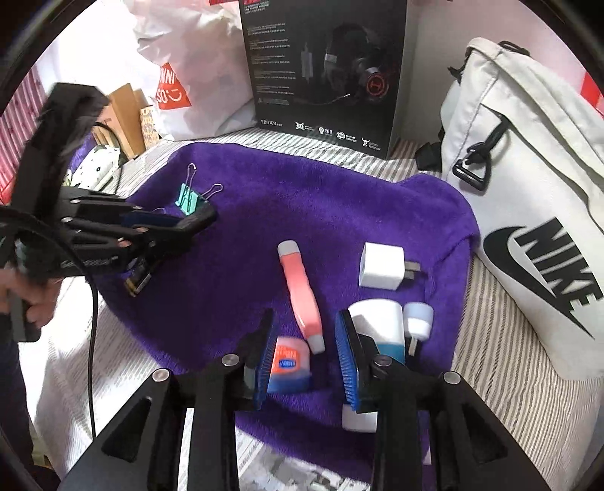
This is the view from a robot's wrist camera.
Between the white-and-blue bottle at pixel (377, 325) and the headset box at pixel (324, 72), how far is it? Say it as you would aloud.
Two hundred seventy millimetres.
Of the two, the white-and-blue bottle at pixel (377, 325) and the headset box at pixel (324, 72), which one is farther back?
The headset box.
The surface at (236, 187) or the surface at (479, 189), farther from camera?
The surface at (236, 187).
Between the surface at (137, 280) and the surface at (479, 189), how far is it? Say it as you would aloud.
Three hundred five millimetres.
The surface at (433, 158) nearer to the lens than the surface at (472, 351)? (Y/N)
N.
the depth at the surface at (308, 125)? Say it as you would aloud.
Two hundred eighty-six millimetres.
